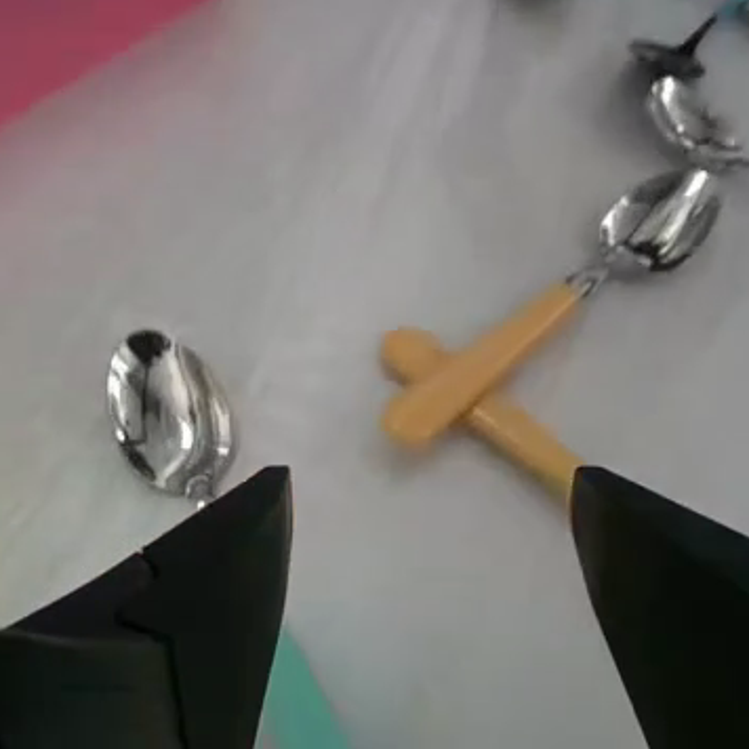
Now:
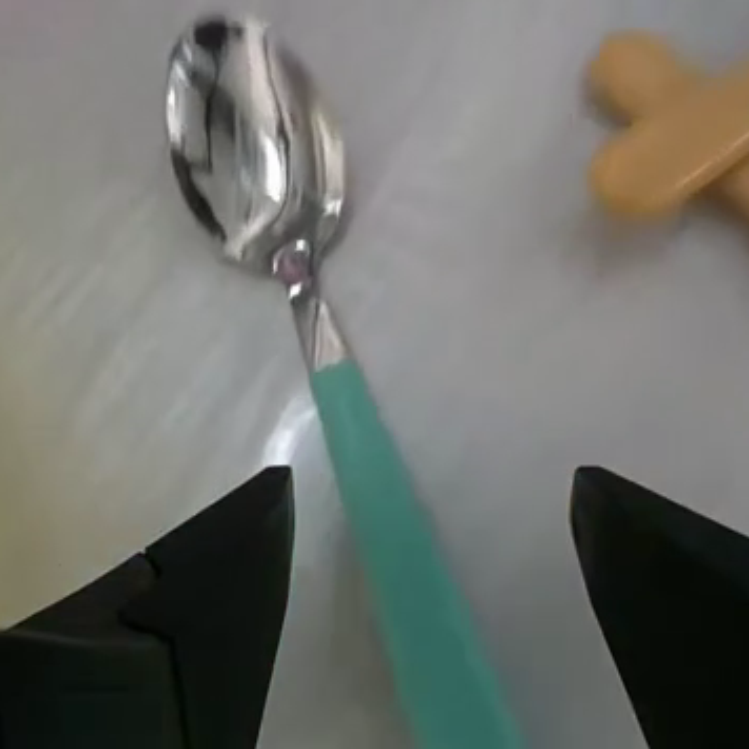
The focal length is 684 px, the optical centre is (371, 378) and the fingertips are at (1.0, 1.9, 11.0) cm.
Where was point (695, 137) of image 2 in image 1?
[443, 394]
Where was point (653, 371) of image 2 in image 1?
[430, 545]
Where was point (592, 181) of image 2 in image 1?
[383, 422]
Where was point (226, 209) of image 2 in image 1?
[156, 460]
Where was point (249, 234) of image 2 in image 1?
[169, 471]
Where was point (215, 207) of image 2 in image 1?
[149, 459]
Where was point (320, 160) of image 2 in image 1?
[216, 426]
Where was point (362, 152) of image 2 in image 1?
[240, 416]
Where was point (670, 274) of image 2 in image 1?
[437, 480]
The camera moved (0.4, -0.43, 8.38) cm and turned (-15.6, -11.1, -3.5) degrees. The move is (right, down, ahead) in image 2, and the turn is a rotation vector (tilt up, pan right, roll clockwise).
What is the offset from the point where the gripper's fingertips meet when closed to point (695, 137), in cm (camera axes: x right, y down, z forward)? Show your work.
Match in image 1: (443, 394)
Lens distortion: small
Without the rotation = (443, 394) rotated by (15.6, 11.1, 3.5) degrees = (592, 209)
Parallax in x = 592 - 695 = -103 px
Pixels from centre = 592 - 371 = 221 px
Depth = (focal length · move right - pixels from centre · move ahead) / parallax = (684 · 0.4 - 221 · 8.38) / (-103) = (273.6 - 1851.98) / (-103) = -1578.38 / (-103) = 15.3 cm
Right of the camera = (x - centre x) · depth / focal length = (695 - 371) · 15.3 / 684 = 7.2 cm
Down from the camera = (y - centre y) · depth / focal length = (137 - 378) · 15.3 / 684 = -5.4 cm
Offset = (right, down, depth) - fingertips = (7.2, -5.4, 15.3) - (1.0, 1.9, 11.0) = (6.2, -7.3, 4.3) cm
If I closed now, would that point be between the fingertips? no
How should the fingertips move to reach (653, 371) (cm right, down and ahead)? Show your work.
Match in image 1: (430, 545)
Lens distortion: small
Without the rotation = (430, 545) rotated by (15.6, 11.1, 3.5) degrees = (560, 365)
Parallax in x = 560 - 653 = -93 px
Pixels from centre = 560 - 371 = 189 px
Depth = (focal length · move right - pixels from centre · move ahead) / parallax = (684 · 0.4 - 189 · 8.38) / (-93) = (273.6 - 1583.82) / (-93) = -1310.22 / (-93) = 14.1 cm
Right of the camera = (x - centre x) · depth / focal length = (653 - 371) · 14.1 / 684 = 5.8 cm
Down from the camera = (y - centre y) · depth / focal length = (371 - 378) · 14.1 / 684 = -0.1 cm
Offset = (right, down, depth) - fingertips = (5.8, -0.1, 14.1) - (1.0, 1.9, 11.0) = (4.8, -2.0, 3.1) cm
If I closed now, would that point be between the fingertips? no
